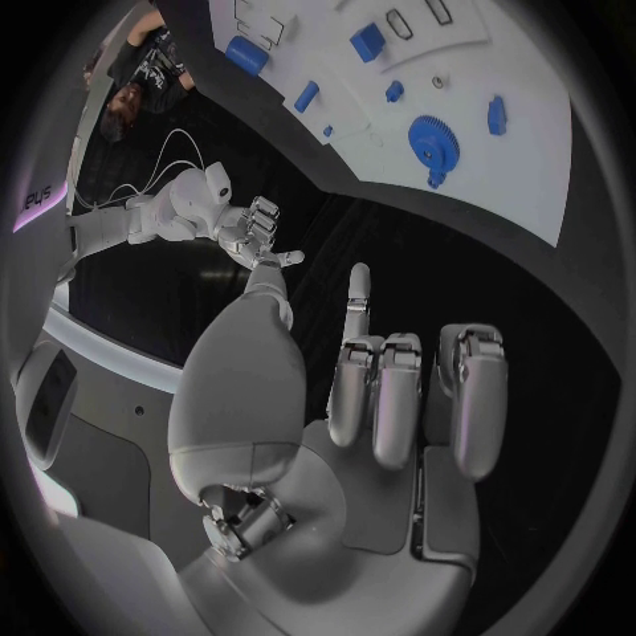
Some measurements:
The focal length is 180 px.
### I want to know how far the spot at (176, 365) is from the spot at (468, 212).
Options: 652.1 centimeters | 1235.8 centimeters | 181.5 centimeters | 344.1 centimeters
181.5 centimeters

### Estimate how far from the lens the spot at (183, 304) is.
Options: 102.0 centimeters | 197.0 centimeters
102.0 centimeters

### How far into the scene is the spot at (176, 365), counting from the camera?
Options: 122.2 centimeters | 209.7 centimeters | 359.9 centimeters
122.2 centimeters

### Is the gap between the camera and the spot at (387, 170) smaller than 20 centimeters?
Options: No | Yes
No

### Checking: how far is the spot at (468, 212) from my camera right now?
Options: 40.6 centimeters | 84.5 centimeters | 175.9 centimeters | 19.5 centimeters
19.5 centimeters

